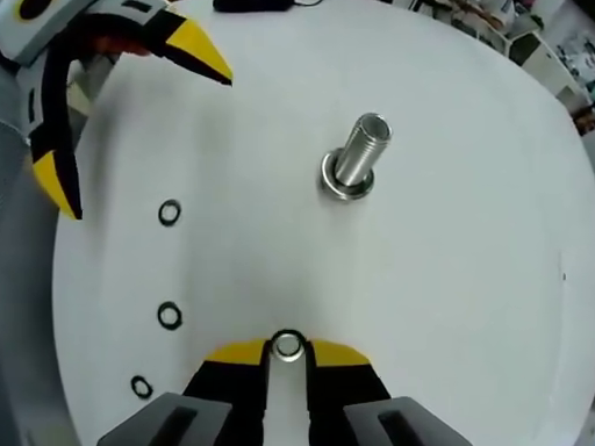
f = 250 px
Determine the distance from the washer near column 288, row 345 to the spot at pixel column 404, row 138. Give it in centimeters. 18.2 cm
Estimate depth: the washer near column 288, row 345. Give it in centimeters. 12.1 cm
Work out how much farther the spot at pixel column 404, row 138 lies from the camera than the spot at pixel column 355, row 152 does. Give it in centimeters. 6.8 cm
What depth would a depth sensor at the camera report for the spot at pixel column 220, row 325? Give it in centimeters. 13.8 cm
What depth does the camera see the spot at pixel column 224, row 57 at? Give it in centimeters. 20.0 cm
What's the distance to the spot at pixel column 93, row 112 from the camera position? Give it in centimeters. 17.4 cm
